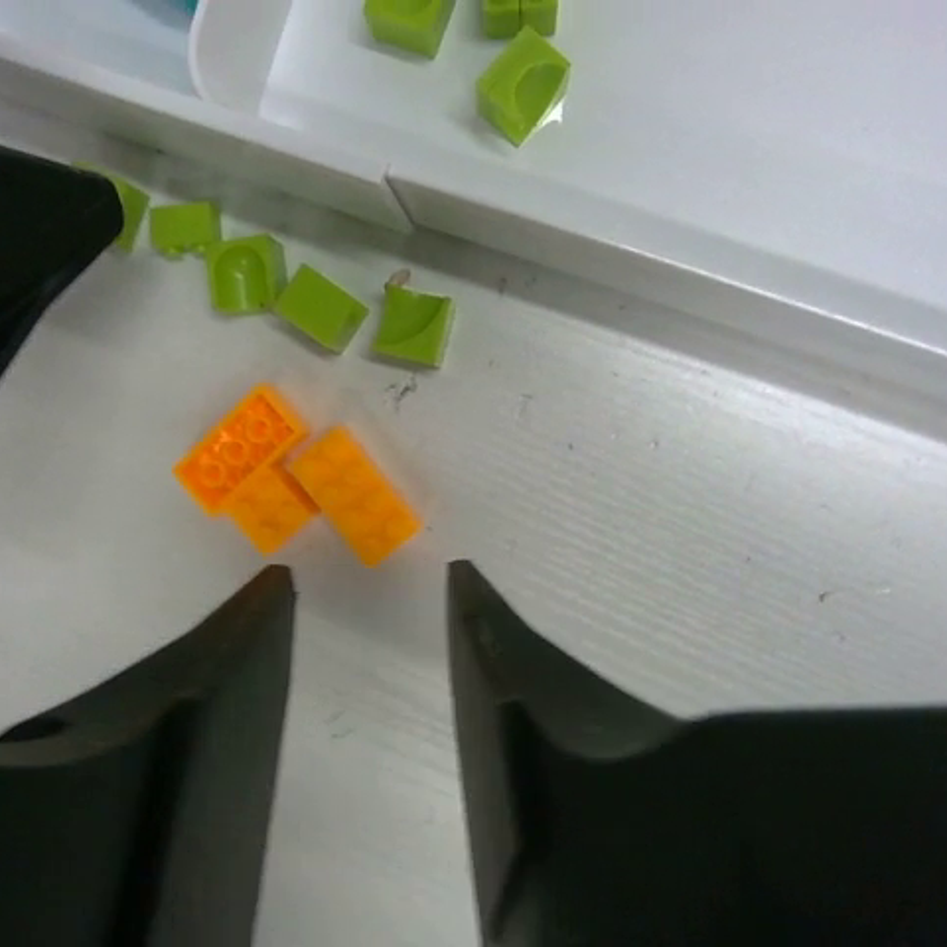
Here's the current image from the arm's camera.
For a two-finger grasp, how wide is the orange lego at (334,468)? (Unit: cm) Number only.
1.7

